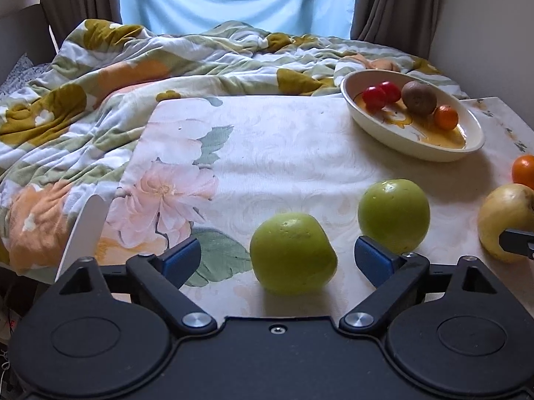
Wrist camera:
**Question:** Of the two, the bowl at x=413, y=129 and the green apple at x=292, y=254, which is closest to the camera?
**Answer:** The green apple is closer to the camera.

**Question:** Any idea how wide the green apple at x=292, y=254 is, in millimeters?
**Answer:** Roughly 44 millimeters.

**Question:** Camera distance of the kiwi at x=418, y=96, in millimeters?
**Answer:** Its depth is about 304 millimeters.

